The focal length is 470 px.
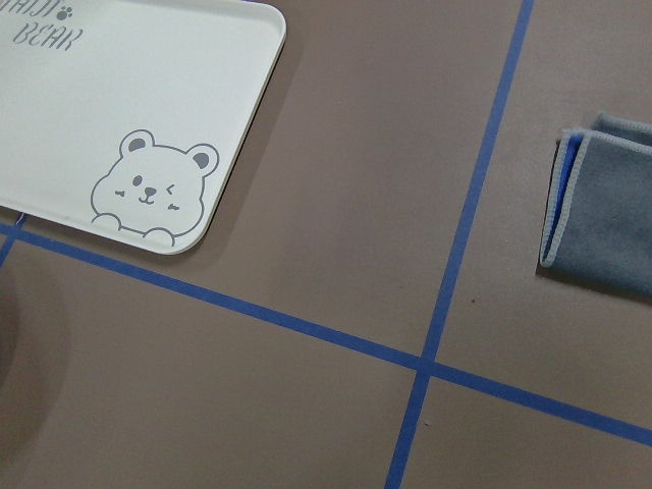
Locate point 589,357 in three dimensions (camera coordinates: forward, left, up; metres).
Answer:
(0.328, -0.183, -0.080)

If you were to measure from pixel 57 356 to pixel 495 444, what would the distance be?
0.35m

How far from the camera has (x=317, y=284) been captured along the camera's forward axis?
1.237ft

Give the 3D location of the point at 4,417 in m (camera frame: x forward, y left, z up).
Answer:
(0.385, 0.265, -0.143)

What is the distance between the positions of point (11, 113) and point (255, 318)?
1.152 feet

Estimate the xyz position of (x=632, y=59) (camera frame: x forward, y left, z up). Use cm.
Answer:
(39.4, -25.6, 15.4)

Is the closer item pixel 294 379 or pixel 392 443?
pixel 392 443

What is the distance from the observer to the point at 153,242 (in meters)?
0.41

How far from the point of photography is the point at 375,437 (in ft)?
1.10

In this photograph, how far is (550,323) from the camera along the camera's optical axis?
1.114 ft

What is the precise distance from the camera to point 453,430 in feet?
1.07

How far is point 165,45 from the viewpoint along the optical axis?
48.3 centimetres

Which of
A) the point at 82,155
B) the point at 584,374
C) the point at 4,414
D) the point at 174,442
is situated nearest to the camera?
the point at 584,374

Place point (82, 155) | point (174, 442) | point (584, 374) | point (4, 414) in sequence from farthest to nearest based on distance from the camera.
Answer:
point (82, 155) → point (4, 414) → point (174, 442) → point (584, 374)

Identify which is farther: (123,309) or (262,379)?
(123,309)

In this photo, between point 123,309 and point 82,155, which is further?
point 82,155

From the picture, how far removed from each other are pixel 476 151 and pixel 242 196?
202 mm

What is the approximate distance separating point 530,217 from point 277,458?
0.26 metres

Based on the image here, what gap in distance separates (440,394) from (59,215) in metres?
0.37

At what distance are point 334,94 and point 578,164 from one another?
0.697 ft

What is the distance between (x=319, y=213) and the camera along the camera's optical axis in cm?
39.6

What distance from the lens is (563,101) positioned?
392 mm

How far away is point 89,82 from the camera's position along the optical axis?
483mm
